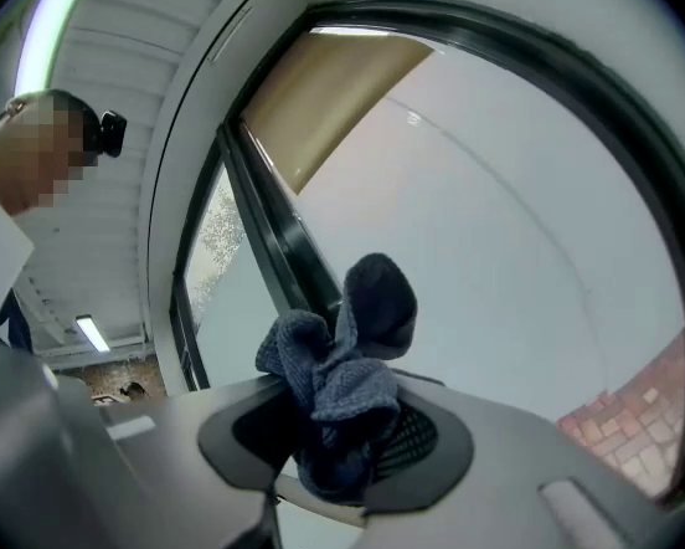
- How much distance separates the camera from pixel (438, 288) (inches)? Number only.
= 13.8
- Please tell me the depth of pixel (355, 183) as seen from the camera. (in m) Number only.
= 0.445
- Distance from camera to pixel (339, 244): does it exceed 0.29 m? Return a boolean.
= true
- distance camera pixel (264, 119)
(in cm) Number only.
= 63.2
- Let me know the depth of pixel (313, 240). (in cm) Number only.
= 52.2
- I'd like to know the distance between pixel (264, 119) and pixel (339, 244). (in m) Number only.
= 0.676
